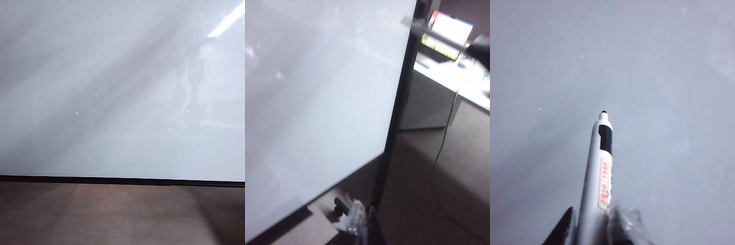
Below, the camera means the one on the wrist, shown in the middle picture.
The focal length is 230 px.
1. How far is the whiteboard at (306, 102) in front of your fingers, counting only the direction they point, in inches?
The whiteboard at (306, 102): 13.4 inches.
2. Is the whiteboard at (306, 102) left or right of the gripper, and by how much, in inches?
About 5.9 inches left, I think.
